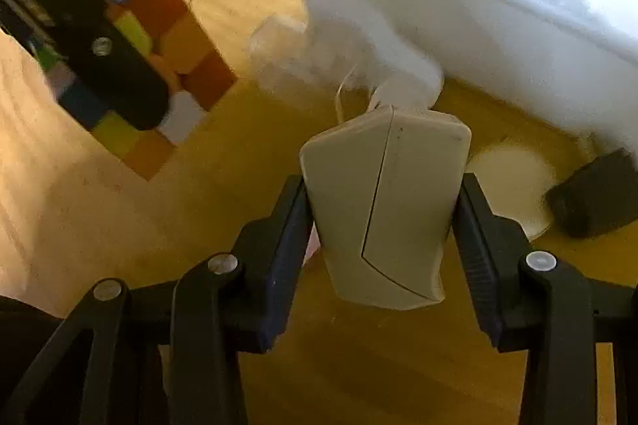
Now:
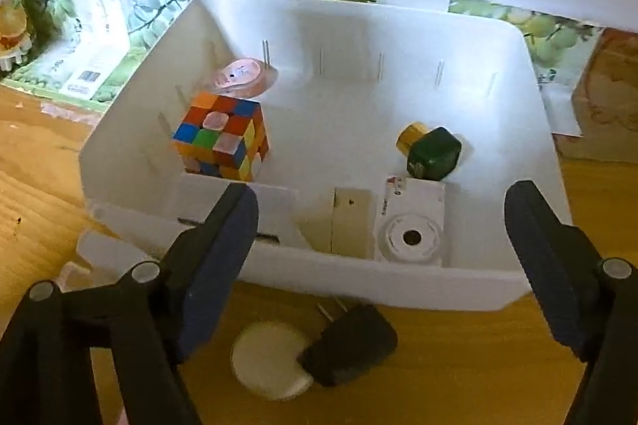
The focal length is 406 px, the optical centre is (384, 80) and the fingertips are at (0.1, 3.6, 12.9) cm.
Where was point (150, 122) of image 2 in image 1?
out of view
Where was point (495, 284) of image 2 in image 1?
out of view
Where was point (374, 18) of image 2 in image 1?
out of view
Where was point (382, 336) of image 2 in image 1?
[633, 195]
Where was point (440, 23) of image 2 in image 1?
out of view
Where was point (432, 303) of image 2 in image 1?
out of view
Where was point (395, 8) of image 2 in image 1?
out of view
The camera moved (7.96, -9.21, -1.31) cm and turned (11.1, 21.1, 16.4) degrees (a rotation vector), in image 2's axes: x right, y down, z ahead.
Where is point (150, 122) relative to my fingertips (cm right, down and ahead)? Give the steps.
Match in image 1: out of view, so can't triangulate
Depth ~ 29.4 cm
Right of the camera ~ -19.3 cm
Down from the camera ~ 3.5 cm
From the fingertips = (right, down, depth) - fingertips = (-19.3, 3.5, 29.4) - (0.1, 3.6, 12.9) = (-19.4, -0.1, 16.5) cm
Between the fingers? no
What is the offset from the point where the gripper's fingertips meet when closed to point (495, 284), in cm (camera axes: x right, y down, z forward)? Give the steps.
Match in image 1: out of view, so can't triangulate
Depth ~ 19.5 cm
Right of the camera ~ 6.0 cm
Down from the camera ~ 11.1 cm
From the fingertips = (right, down, depth) - fingertips = (6.0, 11.1, 19.5) - (0.1, 3.6, 12.9) = (5.9, 7.5, 6.6) cm
Between the fingers? no
